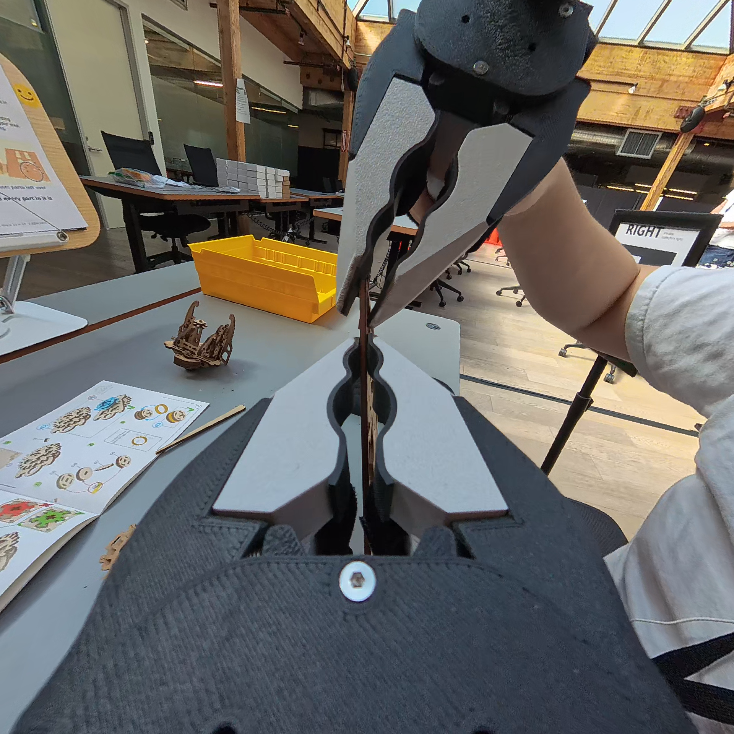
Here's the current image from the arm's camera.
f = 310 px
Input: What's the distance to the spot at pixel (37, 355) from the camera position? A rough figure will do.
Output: 41 cm.
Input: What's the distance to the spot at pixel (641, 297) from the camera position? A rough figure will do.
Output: 29 cm.
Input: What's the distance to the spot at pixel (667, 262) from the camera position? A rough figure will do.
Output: 60 cm.
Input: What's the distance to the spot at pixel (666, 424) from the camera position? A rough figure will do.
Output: 190 cm.
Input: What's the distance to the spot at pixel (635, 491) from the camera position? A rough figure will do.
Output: 137 cm.
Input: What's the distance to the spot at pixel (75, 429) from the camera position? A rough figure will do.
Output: 32 cm.
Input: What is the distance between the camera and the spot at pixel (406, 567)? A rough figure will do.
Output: 5 cm.
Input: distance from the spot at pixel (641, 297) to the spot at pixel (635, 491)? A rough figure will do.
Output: 156 cm.
